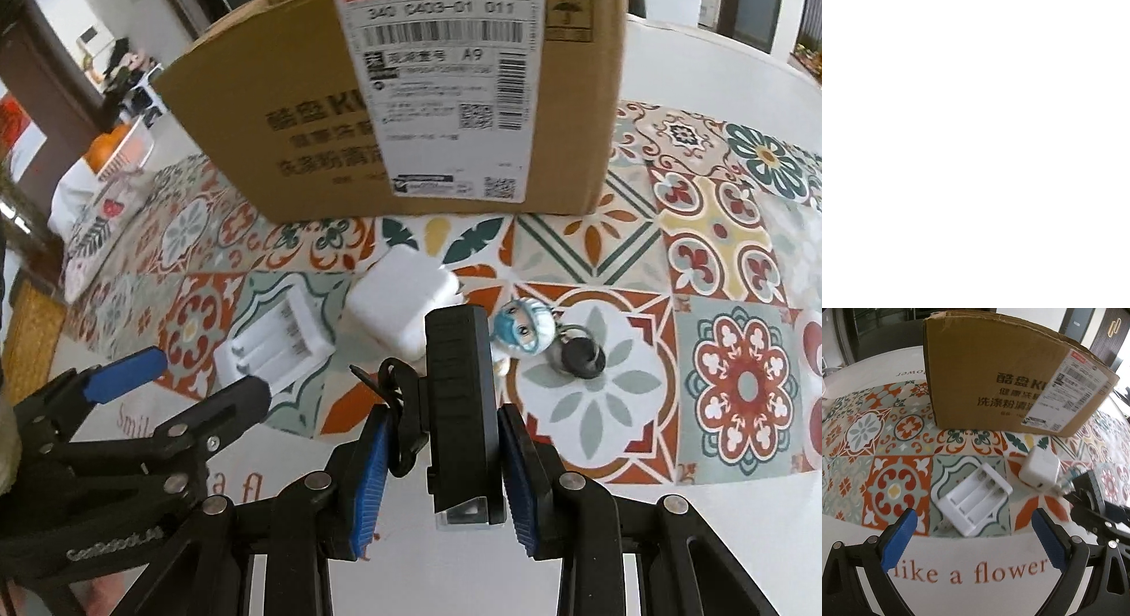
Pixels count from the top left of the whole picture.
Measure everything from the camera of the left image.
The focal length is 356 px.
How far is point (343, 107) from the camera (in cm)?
13.7
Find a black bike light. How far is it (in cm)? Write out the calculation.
Position in the image: (459, 405)
Edges: (428, 417), (497, 412)
Size in the image = √((497 − 428)² + (417 − 412)²) = 69 px
Real size ≈ 2.0 cm
Depth = focal length × real size ÷ size in the image = 356 × 2.0 ÷ 69 = 10.3 cm
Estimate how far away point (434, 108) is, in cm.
13.5
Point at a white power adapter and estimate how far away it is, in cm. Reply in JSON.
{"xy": [400, 298], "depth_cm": 16.1}
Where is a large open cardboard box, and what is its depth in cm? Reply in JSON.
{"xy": [414, 98], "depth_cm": 13.1}
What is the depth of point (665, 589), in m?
0.044
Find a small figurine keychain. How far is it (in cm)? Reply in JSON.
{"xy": [525, 330], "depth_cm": 14.8}
